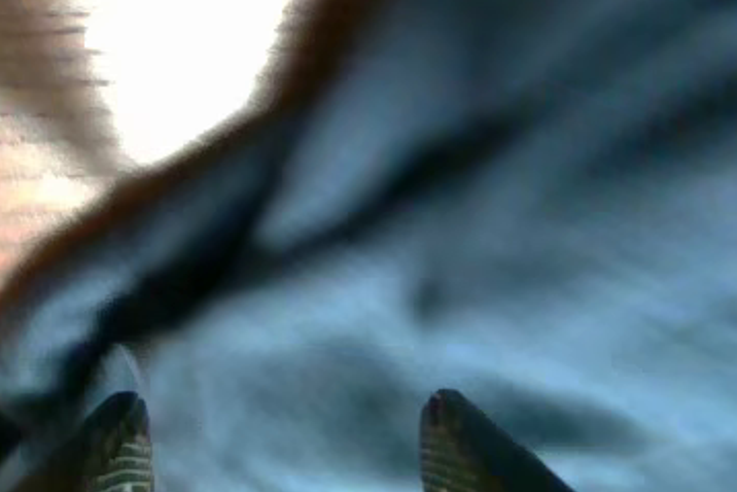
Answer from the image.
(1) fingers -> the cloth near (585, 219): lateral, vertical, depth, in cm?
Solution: Right by 5.6 centimeters, up by 1.2 centimeters and forward by 3.9 centimeters.
